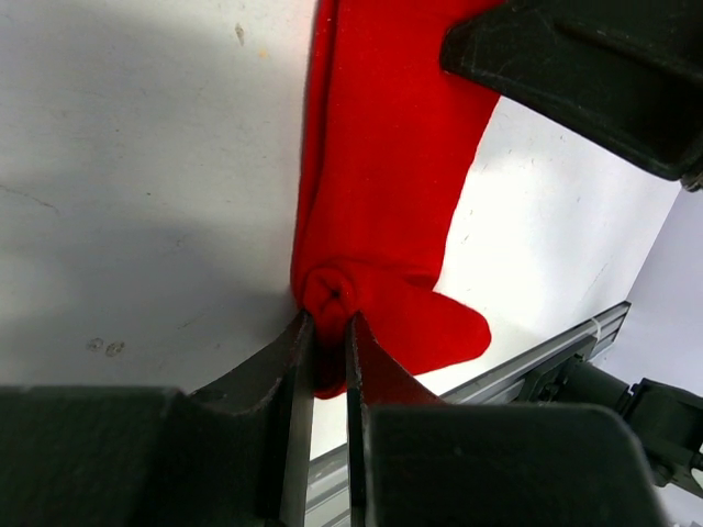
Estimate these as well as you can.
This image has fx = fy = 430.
the point at (581, 307) distance from lens - 0.46 m
less depth (the point at (649, 143) vs the point at (546, 280)) - the point at (649, 143)
the point at (196, 371)–the point at (136, 349) distance - 0.02 m
the point at (363, 100) distance from viewpoint - 0.13 m
the point at (649, 143) / the point at (363, 100) distance - 0.08 m
the point at (136, 349) depth value - 0.12 m
sensor-to-point at (196, 371) distance - 0.13 m
the point at (205, 30) z distance from camera - 0.10 m
